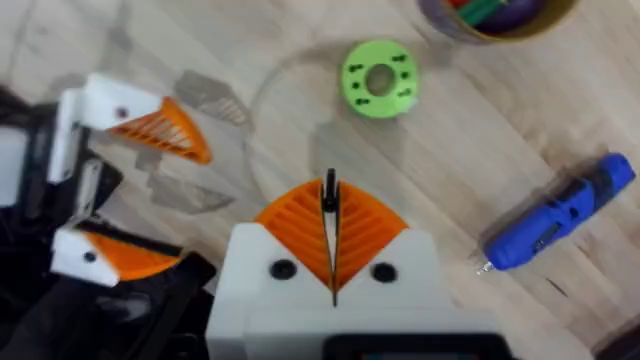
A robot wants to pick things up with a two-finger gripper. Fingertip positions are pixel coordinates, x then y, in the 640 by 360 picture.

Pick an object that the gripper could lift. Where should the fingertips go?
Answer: [[363, 121], [377, 81]]

